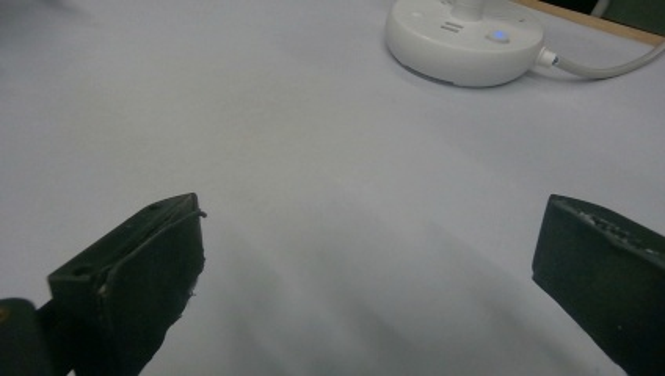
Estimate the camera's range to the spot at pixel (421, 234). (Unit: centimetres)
About 16.1 centimetres.
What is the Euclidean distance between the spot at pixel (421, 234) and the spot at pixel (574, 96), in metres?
About 0.184 metres.
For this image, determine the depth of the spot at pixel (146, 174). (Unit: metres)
About 0.178 metres.
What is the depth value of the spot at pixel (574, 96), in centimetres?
About 24.8 centimetres.
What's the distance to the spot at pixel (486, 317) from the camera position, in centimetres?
About 13.6 centimetres.
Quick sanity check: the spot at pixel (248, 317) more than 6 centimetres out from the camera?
Yep.
